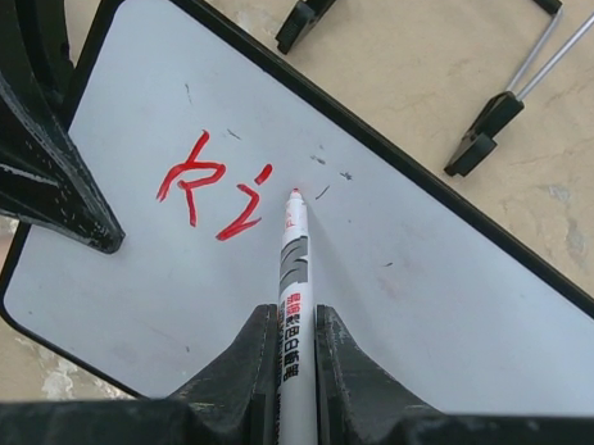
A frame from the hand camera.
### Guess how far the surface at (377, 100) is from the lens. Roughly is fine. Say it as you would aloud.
Thirty-seven centimetres

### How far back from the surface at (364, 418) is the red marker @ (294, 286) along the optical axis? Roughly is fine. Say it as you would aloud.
Eight centimetres

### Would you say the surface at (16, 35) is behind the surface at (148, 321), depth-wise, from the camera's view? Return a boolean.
False

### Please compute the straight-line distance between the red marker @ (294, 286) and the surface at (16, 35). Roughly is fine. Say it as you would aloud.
Thirteen centimetres

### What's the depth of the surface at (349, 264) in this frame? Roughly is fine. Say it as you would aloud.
Twenty-one centimetres

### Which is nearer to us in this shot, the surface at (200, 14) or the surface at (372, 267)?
The surface at (200, 14)

